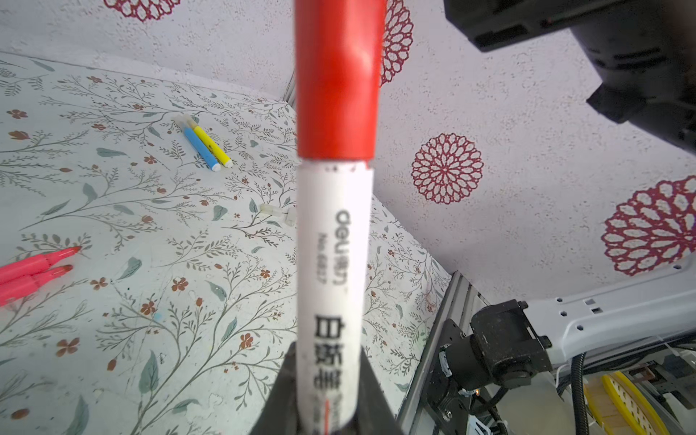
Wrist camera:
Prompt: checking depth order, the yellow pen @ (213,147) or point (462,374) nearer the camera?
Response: Point (462,374)

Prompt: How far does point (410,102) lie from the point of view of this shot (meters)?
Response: Approx. 0.646 m

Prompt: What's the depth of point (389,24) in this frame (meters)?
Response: Approx. 0.632 m

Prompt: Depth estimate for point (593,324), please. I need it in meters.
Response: Approx. 0.284 m

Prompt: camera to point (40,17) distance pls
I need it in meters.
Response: Approx. 0.383 m

